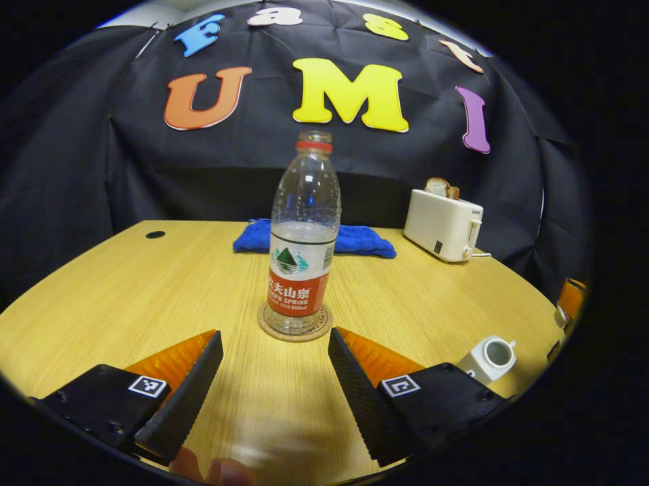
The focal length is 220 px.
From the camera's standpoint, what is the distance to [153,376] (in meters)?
0.060

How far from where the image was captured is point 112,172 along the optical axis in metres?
0.422

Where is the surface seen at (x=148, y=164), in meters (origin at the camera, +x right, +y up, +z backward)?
(-0.527, 0.292, -0.465)

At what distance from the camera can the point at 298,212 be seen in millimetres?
167

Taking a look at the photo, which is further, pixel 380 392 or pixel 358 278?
pixel 358 278

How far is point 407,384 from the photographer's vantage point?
0.232ft

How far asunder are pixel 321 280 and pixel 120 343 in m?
0.228

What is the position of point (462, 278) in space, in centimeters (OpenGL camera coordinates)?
(29.4, -7.9, -38.1)

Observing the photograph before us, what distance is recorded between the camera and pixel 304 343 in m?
0.198

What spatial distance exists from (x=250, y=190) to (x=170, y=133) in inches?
13.58

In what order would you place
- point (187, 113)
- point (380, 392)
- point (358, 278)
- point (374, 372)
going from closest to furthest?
point (380, 392) < point (374, 372) < point (358, 278) < point (187, 113)

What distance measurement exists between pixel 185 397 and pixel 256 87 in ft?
2.411

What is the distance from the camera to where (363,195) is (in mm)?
583

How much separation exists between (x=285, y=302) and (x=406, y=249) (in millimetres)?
387

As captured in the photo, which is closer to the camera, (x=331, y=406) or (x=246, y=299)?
(x=331, y=406)

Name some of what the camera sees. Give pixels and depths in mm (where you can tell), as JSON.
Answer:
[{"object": "toaster", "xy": [444, 226], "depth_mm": 433}, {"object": "water bottle", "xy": [303, 236]}, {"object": "coaster", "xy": [296, 336], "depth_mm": 201}, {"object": "small white teapot", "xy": [488, 357]}]

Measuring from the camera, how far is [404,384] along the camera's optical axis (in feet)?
0.234

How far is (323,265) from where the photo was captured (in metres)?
0.189
